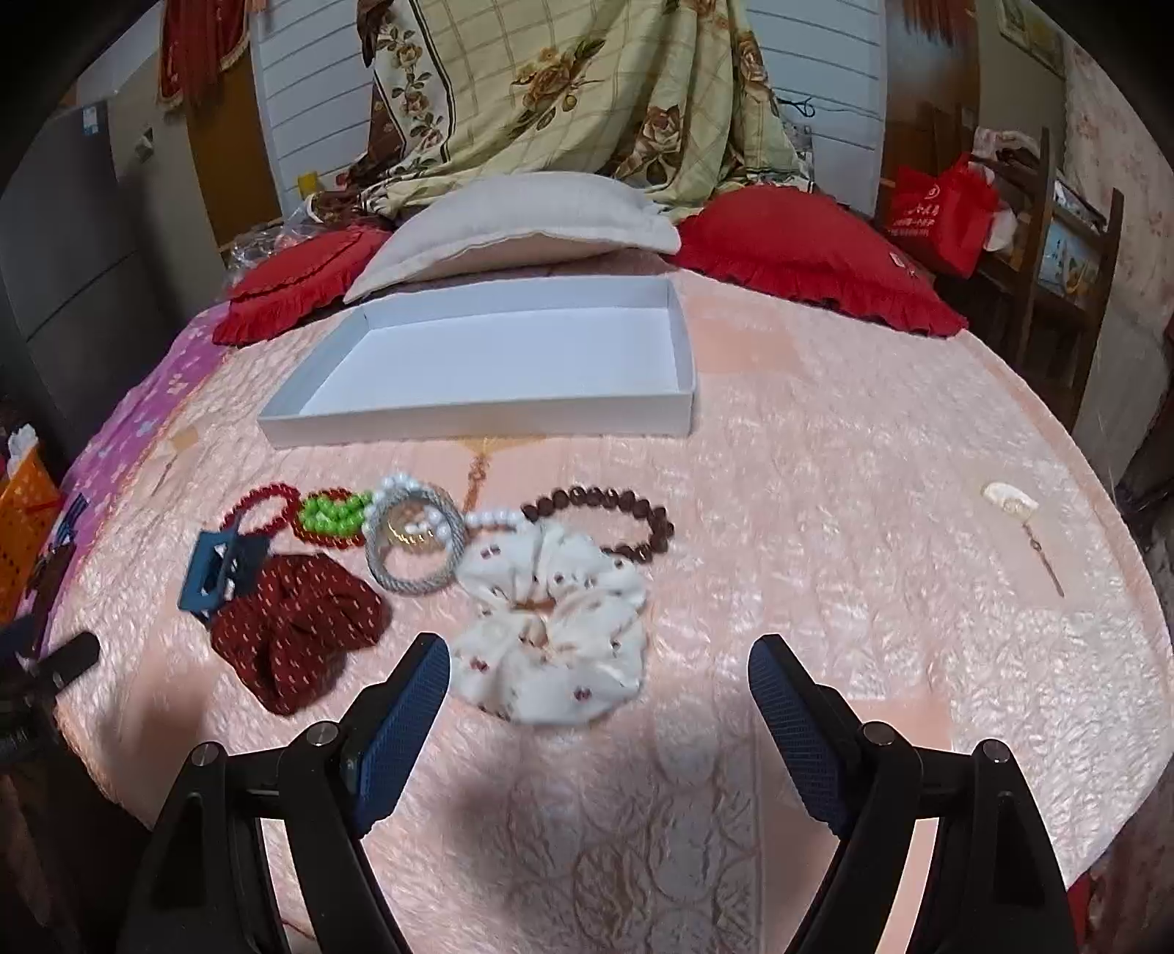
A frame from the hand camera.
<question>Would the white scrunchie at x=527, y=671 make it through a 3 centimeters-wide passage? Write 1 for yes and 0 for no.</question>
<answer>0</answer>
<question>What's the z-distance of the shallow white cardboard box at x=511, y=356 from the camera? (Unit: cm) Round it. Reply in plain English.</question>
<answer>Estimated at 35 centimeters.</answer>
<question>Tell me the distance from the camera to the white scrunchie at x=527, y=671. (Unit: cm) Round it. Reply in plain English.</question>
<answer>It's roughly 15 centimeters from the lens.</answer>
